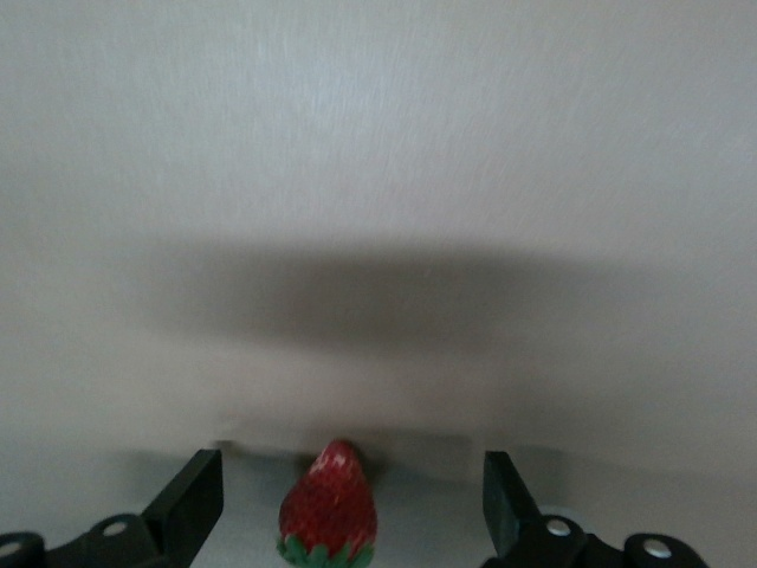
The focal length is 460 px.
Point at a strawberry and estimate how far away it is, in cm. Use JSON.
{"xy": [327, 515], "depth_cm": 13.4}
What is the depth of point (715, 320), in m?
0.145
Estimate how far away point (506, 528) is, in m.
0.121
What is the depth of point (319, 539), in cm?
13.2
